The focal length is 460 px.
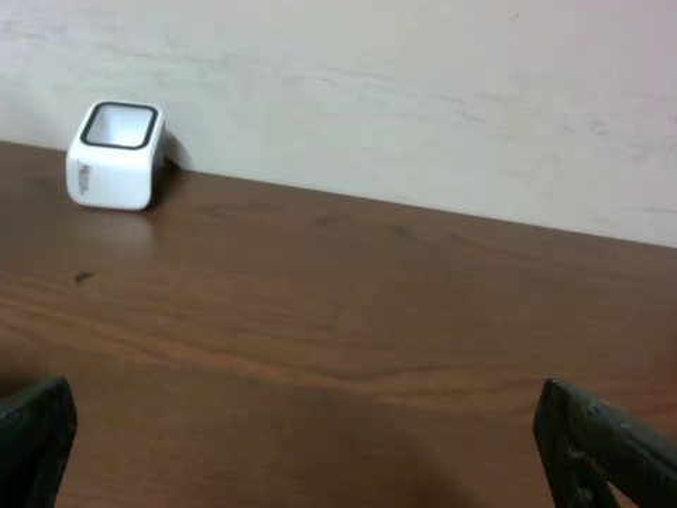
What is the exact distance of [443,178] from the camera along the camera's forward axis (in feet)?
1.921

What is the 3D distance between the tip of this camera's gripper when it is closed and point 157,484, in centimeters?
19.3

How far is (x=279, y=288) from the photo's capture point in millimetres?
406

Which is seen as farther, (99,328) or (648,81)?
(648,81)

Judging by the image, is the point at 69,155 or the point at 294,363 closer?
the point at 294,363

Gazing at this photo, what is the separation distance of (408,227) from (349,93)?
171 mm

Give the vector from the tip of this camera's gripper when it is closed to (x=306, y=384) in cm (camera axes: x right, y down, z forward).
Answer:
(-1.4, 5.7, 22.5)

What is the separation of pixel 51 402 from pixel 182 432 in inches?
8.16

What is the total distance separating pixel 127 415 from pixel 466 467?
8.26 inches

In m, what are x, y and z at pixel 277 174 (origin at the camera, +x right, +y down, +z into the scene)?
(-0.080, -0.103, 0.586)

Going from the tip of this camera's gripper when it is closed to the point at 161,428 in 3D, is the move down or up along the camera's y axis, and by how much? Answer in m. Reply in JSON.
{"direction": "down", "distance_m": 0.071}

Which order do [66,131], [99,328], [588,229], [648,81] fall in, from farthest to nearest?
[588,229], [66,131], [648,81], [99,328]

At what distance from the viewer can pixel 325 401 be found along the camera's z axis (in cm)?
30.9

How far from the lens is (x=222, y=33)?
1.672ft

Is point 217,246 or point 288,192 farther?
point 288,192

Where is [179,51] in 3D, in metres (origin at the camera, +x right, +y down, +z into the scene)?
(-0.186, -0.238, 0.520)

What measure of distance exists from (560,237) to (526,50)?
230 millimetres

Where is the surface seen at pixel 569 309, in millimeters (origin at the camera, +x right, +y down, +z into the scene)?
(221, 54, 460)

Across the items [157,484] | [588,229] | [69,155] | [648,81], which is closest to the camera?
[157,484]

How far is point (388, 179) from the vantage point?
587mm

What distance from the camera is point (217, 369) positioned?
31.5 centimetres

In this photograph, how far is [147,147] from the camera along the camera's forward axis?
0.457 meters

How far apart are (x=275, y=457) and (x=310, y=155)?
391mm

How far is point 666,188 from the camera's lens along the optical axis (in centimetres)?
58.8

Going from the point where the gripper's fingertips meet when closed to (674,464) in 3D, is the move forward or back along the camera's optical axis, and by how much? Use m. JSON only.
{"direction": "back", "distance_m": 0.026}

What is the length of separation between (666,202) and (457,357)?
0.411 m

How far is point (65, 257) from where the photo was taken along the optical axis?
388 millimetres
